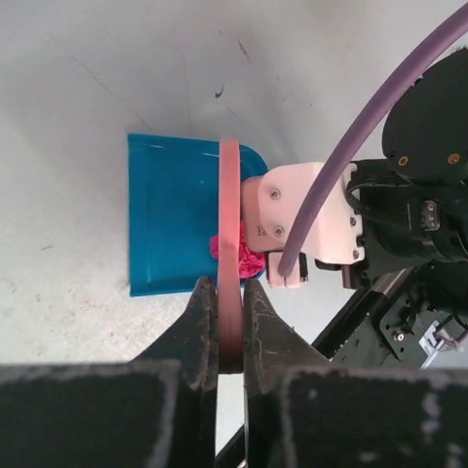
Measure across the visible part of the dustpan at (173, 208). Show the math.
Actual size ≈ 12.8 cm
Endpoints: (173, 137), (173, 292)
Apparent size = 292 − 137 = 155 px
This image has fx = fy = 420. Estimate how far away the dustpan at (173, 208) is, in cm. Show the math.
Distance from the camera = focal length × actual size / apparent size = 420 × 12.8 / 155 = 34.7 cm
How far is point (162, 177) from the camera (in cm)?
34.1
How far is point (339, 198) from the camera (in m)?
0.236
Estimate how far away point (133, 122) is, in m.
0.326
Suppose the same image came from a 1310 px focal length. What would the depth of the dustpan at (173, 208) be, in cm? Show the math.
Distance from the camera = focal length × actual size / apparent size = 1310 × 12.8 / 155 = 108.2 cm
